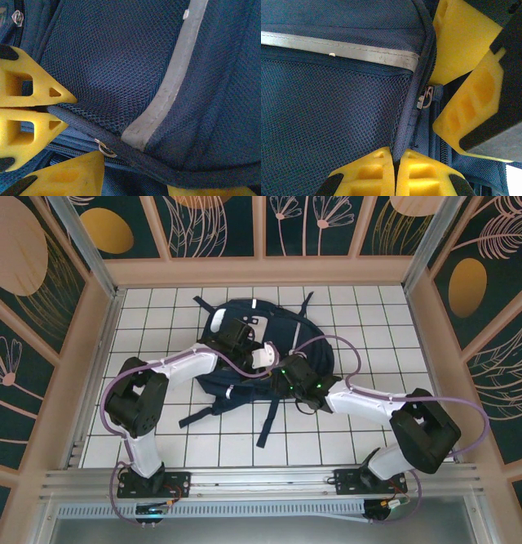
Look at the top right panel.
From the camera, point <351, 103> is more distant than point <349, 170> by 0.041 metres.
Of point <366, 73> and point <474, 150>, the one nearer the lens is point <474, 150>.
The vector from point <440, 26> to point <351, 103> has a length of 0.072 metres.
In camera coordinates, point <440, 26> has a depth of 0.091 metres.
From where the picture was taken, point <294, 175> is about 0.102 metres away.
